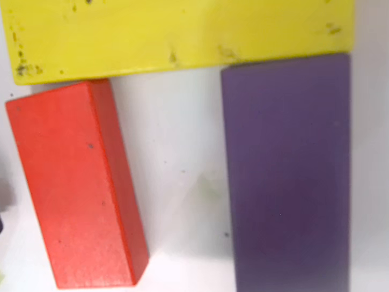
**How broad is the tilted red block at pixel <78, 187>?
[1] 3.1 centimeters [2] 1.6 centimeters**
[1] 3.1 centimeters

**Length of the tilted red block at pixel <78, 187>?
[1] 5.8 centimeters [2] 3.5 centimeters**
[1] 5.8 centimeters

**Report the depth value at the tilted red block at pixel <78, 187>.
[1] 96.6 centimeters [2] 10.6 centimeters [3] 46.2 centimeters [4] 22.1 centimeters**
[2] 10.6 centimeters

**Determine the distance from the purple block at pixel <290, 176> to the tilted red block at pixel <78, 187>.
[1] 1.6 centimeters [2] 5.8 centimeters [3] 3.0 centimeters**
[2] 5.8 centimeters

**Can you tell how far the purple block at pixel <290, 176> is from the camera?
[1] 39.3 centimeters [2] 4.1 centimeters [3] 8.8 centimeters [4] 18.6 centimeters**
[3] 8.8 centimeters

